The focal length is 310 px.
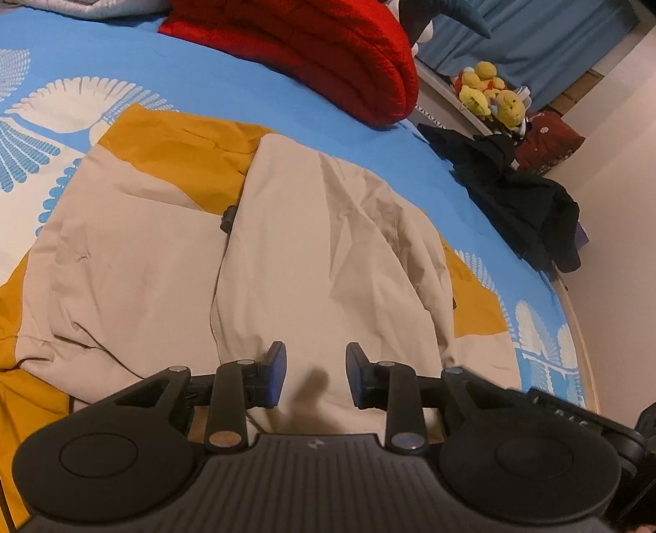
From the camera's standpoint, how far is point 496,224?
0.779 m

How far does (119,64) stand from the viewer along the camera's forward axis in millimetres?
287

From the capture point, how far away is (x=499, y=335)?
16.59 inches

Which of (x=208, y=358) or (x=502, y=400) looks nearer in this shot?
(x=502, y=400)

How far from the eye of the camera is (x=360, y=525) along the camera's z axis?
0.119ft

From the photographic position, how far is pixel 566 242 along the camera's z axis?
2.549 feet

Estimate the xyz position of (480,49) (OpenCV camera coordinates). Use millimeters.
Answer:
(925, -1314, 1347)

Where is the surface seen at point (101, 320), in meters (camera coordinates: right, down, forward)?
(-0.123, 0.029, 0.134)

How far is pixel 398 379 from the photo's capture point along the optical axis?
9.1 cm

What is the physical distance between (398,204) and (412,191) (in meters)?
0.236

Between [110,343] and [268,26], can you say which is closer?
[110,343]

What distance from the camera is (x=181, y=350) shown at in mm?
159

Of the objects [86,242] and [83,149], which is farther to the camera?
[83,149]

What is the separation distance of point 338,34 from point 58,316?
1.870 feet

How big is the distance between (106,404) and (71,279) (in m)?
0.116

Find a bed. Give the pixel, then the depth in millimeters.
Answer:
(244, 79), 434 millimeters

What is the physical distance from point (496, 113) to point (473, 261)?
38.99 inches

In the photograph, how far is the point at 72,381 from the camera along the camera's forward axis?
0.107 meters
